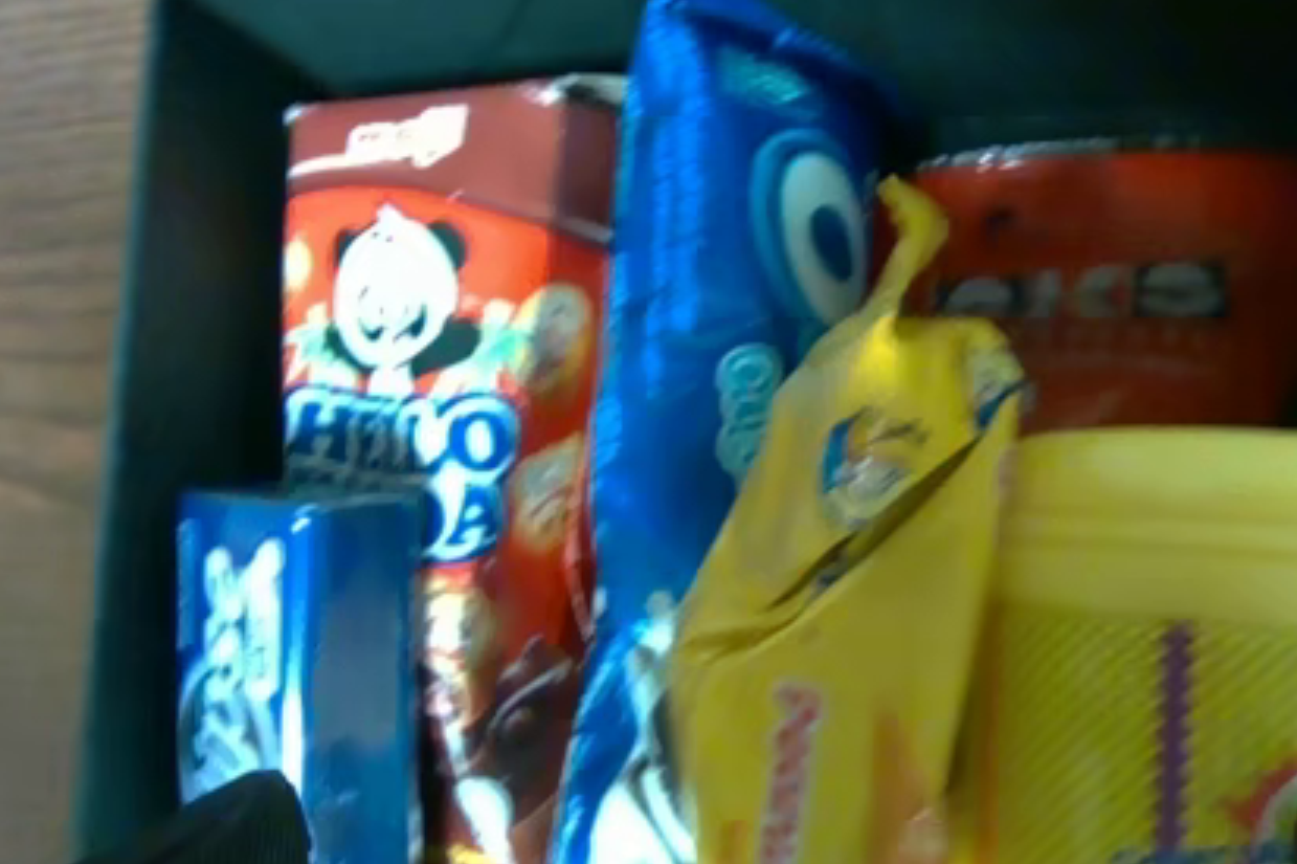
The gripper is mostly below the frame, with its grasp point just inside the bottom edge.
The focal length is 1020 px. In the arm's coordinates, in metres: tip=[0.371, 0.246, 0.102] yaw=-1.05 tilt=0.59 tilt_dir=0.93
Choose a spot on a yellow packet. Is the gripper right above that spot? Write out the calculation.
Yellow packet: pixel (830, 620)
Where the gripper would land: (826, 812)
Offset right in the image ≈ 0.000 m
Offset up in the image ≈ 0.021 m
Image right, in the arm's axes = (cos(yaw), sin(yaw)) = (cos(-1.05), sin(-1.05)) = (0.498, -0.867)
Image up, in the arm's axes = (-sin(yaw), cos(yaw)) = (0.867, 0.498)
Move = offset right × image right + offset up × image up = 0.000 × (0.498, -0.867) + 0.021 × (0.867, 0.498) = (0.018, 0.010) m
New position = tip + move = (0.371, 0.246) + (0.018, 0.010) = (0.389, 0.256) m
Length of the move = √(0.018² + 0.010²) = 0.021 m
Lined up (within 0.02 m)? 0.021 ≥ 0.02, so no
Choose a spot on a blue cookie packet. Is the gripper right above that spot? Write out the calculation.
Blue cookie packet: pixel (299, 563)
Where the gripper would land: (826, 812)
Offset right in the image ≈ -0.081 m
Offset up in the image ≈ 0.027 m
Image right, in the arm's axes = (cos(yaw), sin(yaw)) = (cos(-1.05), sin(-1.05)) = (0.498, -0.867)
Image up, in the arm's axes = (-sin(yaw), cos(yaw)) = (0.867, 0.498)
Move = offset right × image right + offset up × image up = -0.081 × (0.498, -0.867) + 0.027 × (0.867, 0.498) = (-0.017, 0.084) m
New position = tip + move = (0.371, 0.246) + (-0.017, 0.084) = (0.354, 0.330) m
Length of the move = √((-0.017)² + 0.084²) = 0.086 m
Lined up (within 0.02 m)? 0.086 ≥ 0.02, so no
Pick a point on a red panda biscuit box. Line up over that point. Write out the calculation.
Red panda biscuit box: pixel (444, 249)
Where the gripper would land: (826, 812)
Offset right in the image ≈ -0.071 m
Offset up in the image ≈ 0.079 m
Image right, in the arm's axes = (cos(yaw), sin(yaw)) = (cos(-1.05), sin(-1.05)) = (0.498, -0.867)
Image up, in the arm's axes = (-sin(yaw), cos(yaw)) = (0.867, 0.498)
Move = offset right × image right + offset up × image up = -0.071 × (0.498, -0.867) + 0.079 × (0.867, 0.498) = (0.033, 0.101) m
New position = tip + move = (0.371, 0.246) + (0.033, 0.101) = (0.404, 0.347) m
Length of the move = √(0.033² + 0.101²) = 0.106 m
Lined up already (within 0.02 m)? 0.106 ≥ 0.02, so no
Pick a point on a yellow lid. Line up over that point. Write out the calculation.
Yellow lid: pixel (1226, 526)
Where the gripper would land: (826, 812)
Offset right in the image ≈ 0.042 m
Offset up in the image ≈ 0.030 m
Image right, in the arm's axes = (cos(yaw), sin(yaw)) = (cos(-1.05), sin(-1.05)) = (0.498, -0.867)
Image up, in the arm's axes = (-sin(yaw), cos(yaw)) = (0.867, 0.498)
Move = offset right × image right + offset up × image up = 0.042 × (0.498, -0.867) + 0.030 × (0.867, 0.498) = (0.047, -0.021) m
New position = tip + move = (0.371, 0.246) + (0.047, -0.021) = (0.418, 0.225) m
Length of the move = √(0.047² + (-0.021)²) = 0.051 m
Lined up already (within 0.02 m)? 0.051 ≥ 0.02, so no
